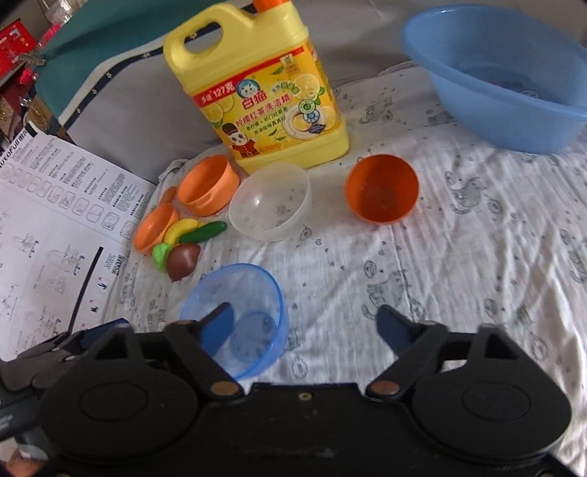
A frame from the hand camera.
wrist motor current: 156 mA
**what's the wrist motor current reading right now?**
the wrist motor current is 156 mA.

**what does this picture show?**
it shows a robot gripper over a patterned cloth with several bowls, some small toy-like food pieces, a jug and a basin on it.

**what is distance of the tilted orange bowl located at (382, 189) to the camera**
251 millimetres

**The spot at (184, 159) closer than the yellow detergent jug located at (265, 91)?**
No

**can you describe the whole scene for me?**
a dark gripper reaches in from the bottom over a surface covered with a pale, patterned cloth. on the cloth there are orange, clear and blue bowls, a few colorful toy-like food pieces, and a yellow jug with a red and yellow label. a big blue basin sits at the upper right, and a printed sheet lies on the left.

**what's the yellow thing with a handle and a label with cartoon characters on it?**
it's a plastic jug of detergent.

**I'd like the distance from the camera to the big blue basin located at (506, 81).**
264 millimetres

